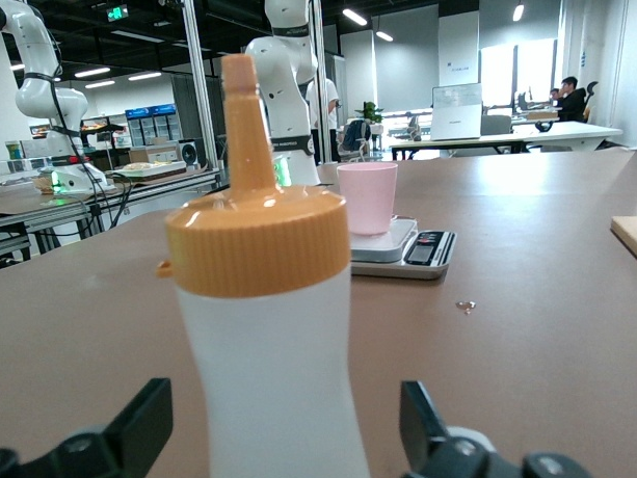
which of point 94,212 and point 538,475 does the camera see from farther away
point 94,212

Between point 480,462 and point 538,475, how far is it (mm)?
13 mm

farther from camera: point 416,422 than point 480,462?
yes

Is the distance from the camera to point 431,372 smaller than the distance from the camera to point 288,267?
no

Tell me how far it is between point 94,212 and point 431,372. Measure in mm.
1488 mm

